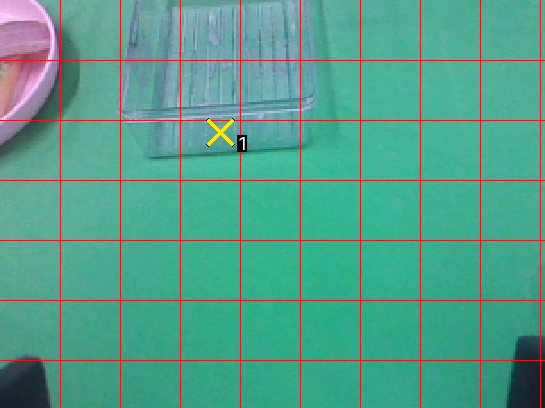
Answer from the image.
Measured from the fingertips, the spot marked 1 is 32.0 centimeters away.
